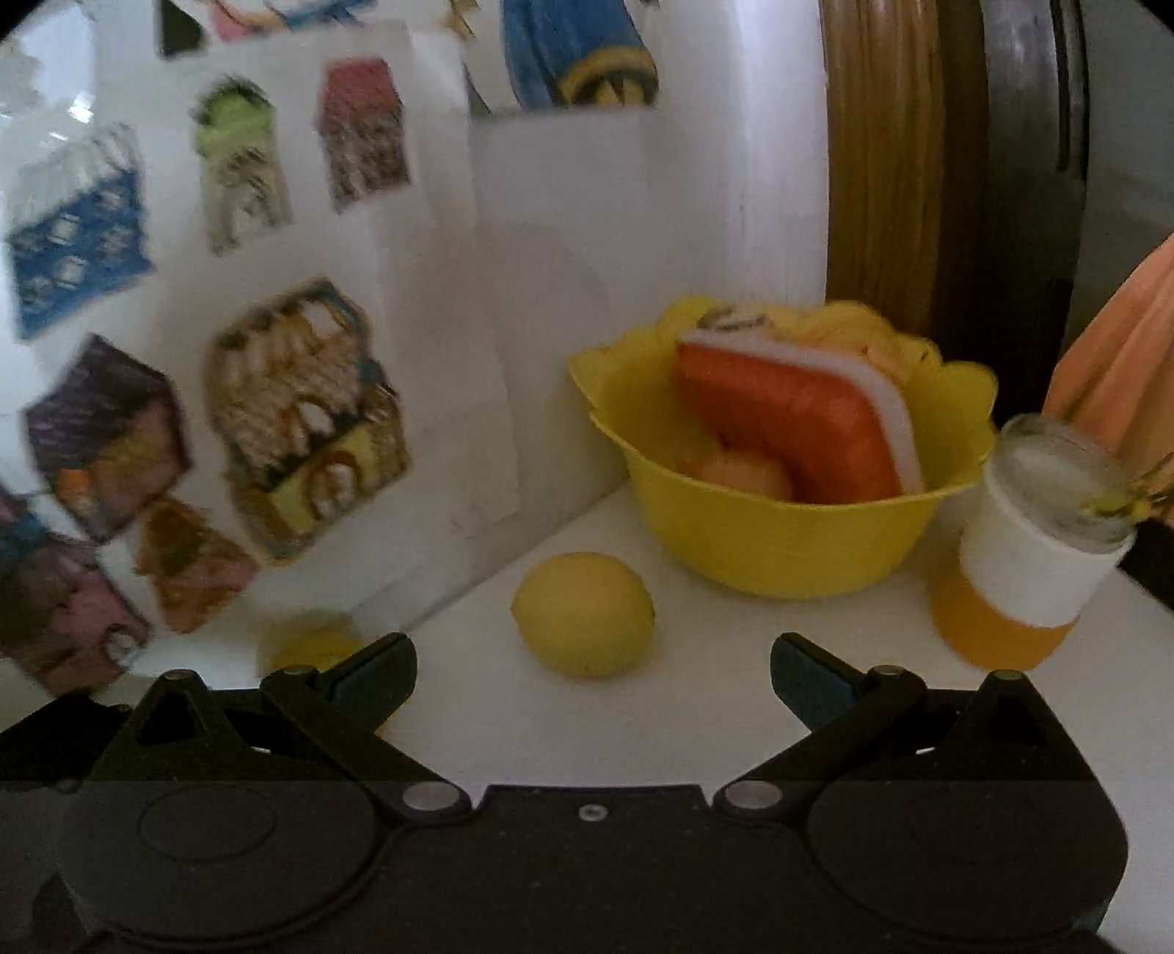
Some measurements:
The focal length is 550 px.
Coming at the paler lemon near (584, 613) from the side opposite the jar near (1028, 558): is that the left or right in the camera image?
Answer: left
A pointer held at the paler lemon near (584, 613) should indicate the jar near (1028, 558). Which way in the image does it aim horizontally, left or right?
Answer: right
